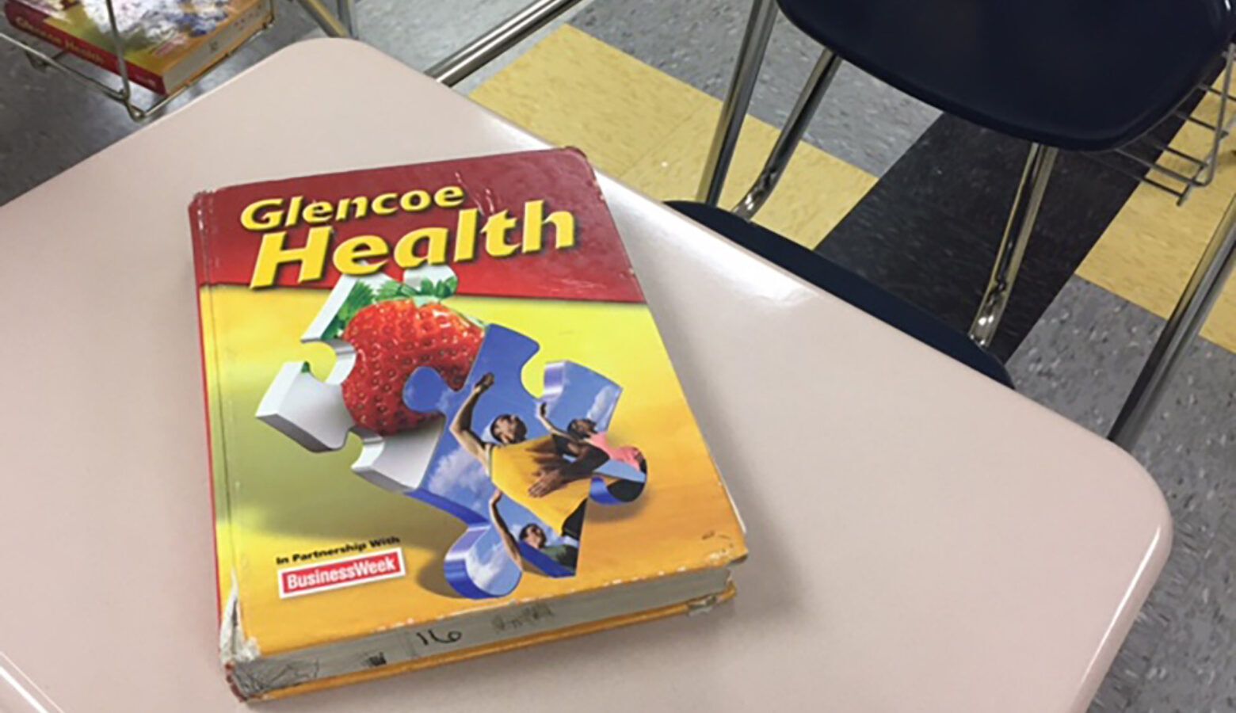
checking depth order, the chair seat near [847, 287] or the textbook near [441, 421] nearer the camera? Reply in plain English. the textbook
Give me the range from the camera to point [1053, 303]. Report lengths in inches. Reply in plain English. Around 74.2 inches.
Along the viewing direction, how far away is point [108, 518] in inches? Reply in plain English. Roughly 35.6 inches.
